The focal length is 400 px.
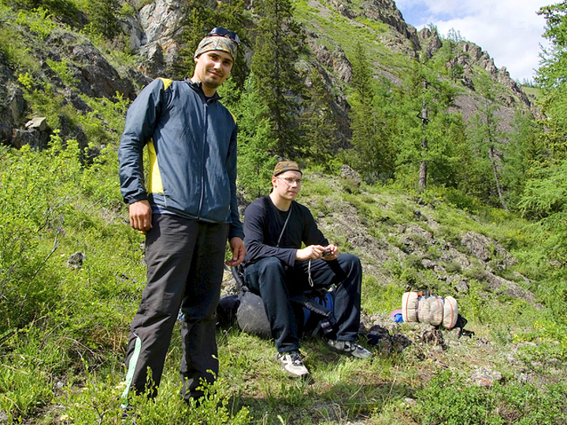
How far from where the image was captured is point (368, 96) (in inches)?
1646

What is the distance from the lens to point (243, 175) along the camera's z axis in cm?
1538

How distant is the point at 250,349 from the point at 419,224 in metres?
17.5

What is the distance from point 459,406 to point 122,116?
1375 centimetres

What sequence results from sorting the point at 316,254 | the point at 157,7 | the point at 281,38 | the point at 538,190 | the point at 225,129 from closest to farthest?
1. the point at 225,129
2. the point at 316,254
3. the point at 538,190
4. the point at 281,38
5. the point at 157,7

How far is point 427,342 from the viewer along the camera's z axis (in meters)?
4.14

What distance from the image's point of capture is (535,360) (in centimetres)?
372

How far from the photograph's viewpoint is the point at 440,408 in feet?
8.69

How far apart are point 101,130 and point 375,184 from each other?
20492 mm

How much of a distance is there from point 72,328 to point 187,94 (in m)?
1.72

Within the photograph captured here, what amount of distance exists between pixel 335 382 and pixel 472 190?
138 feet

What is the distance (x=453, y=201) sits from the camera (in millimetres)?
28743

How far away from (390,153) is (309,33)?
32967mm

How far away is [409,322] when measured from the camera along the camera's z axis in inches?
184

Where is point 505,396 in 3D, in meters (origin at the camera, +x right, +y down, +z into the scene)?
(1.47, 1.22, 2.79)

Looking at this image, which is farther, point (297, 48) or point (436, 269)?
point (297, 48)

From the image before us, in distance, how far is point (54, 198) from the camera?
3110mm

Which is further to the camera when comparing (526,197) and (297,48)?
(297,48)

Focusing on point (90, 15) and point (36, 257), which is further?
point (90, 15)

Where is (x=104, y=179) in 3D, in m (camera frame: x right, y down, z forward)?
(-3.25, -0.59, 7.03)

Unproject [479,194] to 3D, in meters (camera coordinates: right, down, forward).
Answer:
(19.20, -1.83, 41.02)

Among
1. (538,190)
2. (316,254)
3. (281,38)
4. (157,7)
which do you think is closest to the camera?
(316,254)

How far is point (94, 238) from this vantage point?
5646 mm
